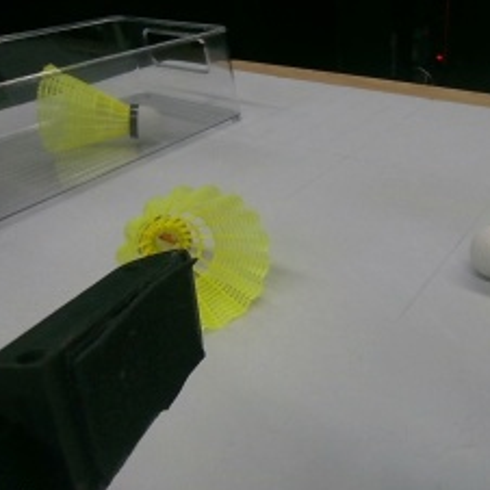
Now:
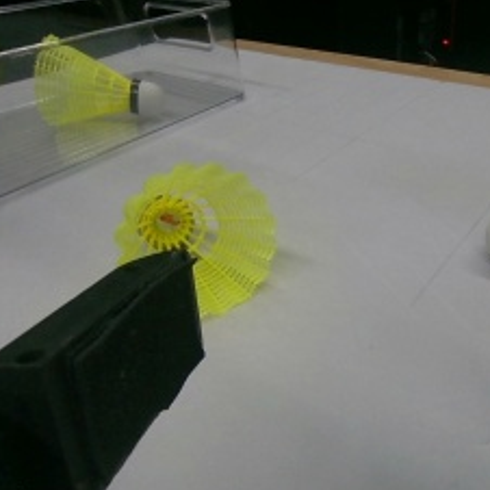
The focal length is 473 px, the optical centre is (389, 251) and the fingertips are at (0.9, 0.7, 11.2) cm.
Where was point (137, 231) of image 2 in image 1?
[137, 250]
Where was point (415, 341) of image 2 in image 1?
[403, 352]
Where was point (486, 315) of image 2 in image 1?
[471, 326]
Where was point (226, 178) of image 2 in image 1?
[222, 199]
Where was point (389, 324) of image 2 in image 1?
[378, 336]
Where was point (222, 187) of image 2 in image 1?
[218, 207]
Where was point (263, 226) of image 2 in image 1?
[257, 244]
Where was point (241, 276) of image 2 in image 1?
[237, 292]
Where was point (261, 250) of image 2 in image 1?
[255, 267]
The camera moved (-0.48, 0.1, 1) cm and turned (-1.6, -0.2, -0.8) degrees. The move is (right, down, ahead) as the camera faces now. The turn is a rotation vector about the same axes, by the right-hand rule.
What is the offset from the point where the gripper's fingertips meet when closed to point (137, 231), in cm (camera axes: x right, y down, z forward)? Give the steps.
Match in image 1: (137, 250)
Lens distortion: small
Corrected for the turn = (137, 250) rotated by (1.6, 0.2, 0.8) degrees = (139, 233)
Parallax in x = 139 - 137 = 2 px, too small to triangulate
Estimated depth ~ 20.6 cm
Right of the camera = (x - centre x) * depth / focal length = (137 - 389) * 20.6 / 473 = -11.0 cm
Down from the camera = (y - centre y) * depth / focal length = (231 - 251) * 20.6 / 473 = -0.9 cm
From the fingertips = (right, down, depth) - fingertips = (-11.0, -0.9, 20.6) - (0.9, 0.7, 11.2) = (-11.9, -1.6, 9.4) cm
Would the fingertips close on that exact spot? no
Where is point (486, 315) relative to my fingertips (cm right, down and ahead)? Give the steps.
Match in image 1: (471, 326)
Lens distortion: small
Corrected for the turn = (471, 326) rotated by (1.6, 0.2, 0.8) degrees = (471, 314)
Parallax in x = 471 - 486 = -15 px
Pixels from centre = 471 - 389 = 82 px
Depth = (focal length * move right - pixels from centre * move ahead) / parallax = (473 * (-0.48) - 82 * 1) / (-15) = (-227.04 - 82) / (-15) = -309.04 / (-15) = 20.6 cm
Right of the camera = (x - centre x) * depth / focal length = (486 - 389) * 20.6 / 473 = 4.2 cm
Down from the camera = (y - centre y) * depth / focal length = (315 - 251) * 20.6 / 473 = 2.8 cm
From the fingertips = (right, down, depth) - fingertips = (4.2, 2.8, 20.6) - (0.9, 0.7, 11.2) = (3.3, 2.1, 9.4) cm
Would the fingertips close on that exact spot? no
